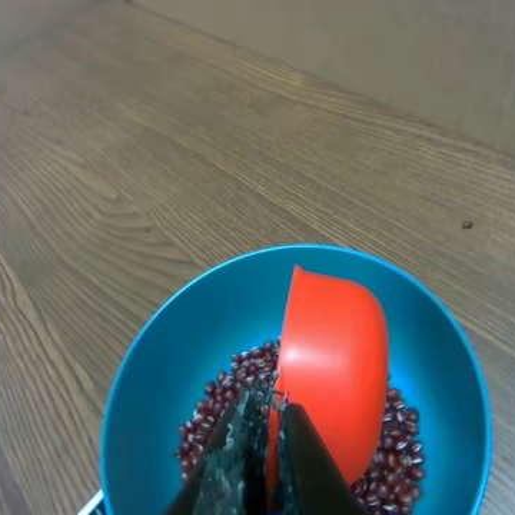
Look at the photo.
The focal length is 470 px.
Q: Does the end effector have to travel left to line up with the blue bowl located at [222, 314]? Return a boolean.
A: True
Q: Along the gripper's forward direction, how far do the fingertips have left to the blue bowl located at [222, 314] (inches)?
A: 6.1 in
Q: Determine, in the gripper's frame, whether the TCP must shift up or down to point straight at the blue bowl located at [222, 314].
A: Down
